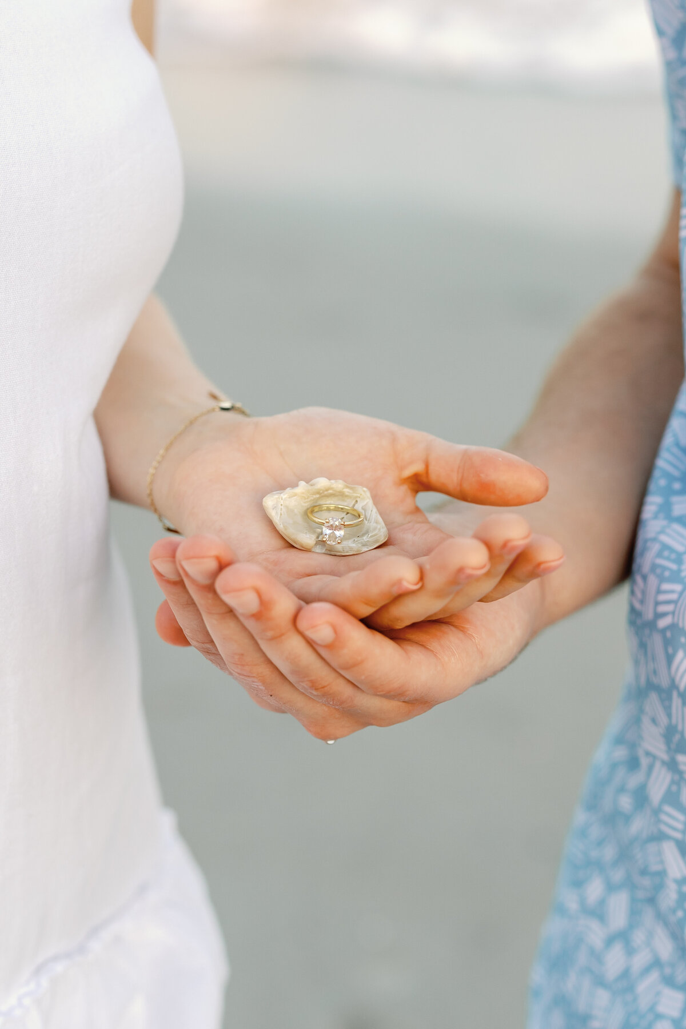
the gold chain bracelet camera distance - 58 centimeters
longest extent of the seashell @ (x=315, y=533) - 5 centimeters
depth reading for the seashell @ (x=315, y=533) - 52 centimeters
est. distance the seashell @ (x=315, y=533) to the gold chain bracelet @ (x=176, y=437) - 9 centimeters
